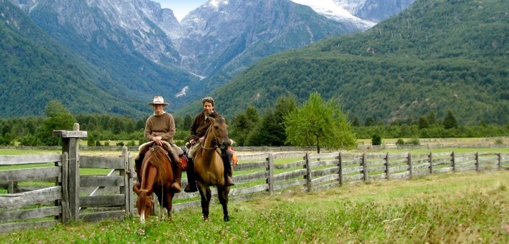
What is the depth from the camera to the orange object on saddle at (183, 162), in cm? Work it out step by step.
Edge pixels: (183, 154), (185, 170)
True size across the line of sight ≈ 37.9 cm
Size in the image = √((185 − 183)² + (170 − 154)²) = 16 px
Focal length ≈ 500 px
Distance from the camera = focal length × true size ÷ size in the image = 500 × 37.9 ÷ 16 = 1184.4 cm
